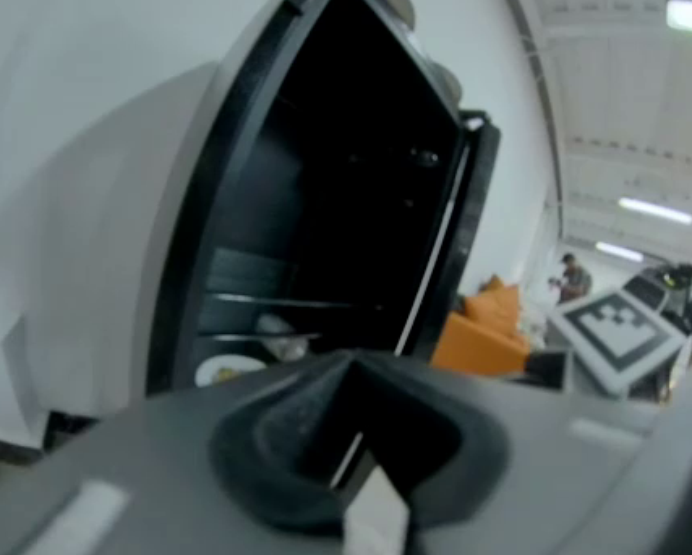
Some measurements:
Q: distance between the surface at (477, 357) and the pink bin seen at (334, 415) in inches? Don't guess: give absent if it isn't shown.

absent

The plate — depth in inches? Don't guess: give absent if it isn't shown.

16.3 inches

